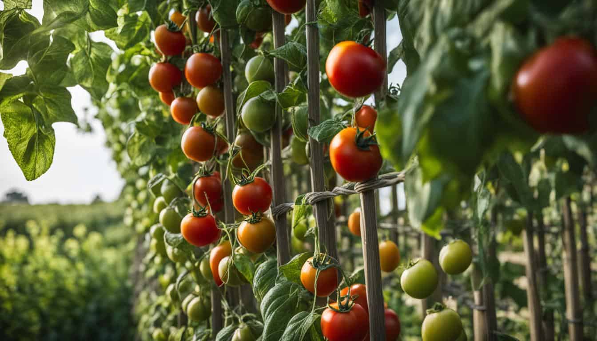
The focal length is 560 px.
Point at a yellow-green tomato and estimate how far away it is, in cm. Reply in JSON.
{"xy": [419, 279], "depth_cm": 75.0}
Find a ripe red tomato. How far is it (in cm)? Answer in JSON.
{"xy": [355, 69], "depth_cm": 59.9}
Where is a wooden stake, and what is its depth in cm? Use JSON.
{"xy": [277, 147], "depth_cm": 81.0}
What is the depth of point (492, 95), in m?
0.413
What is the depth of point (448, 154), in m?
0.413
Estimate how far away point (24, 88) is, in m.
0.772
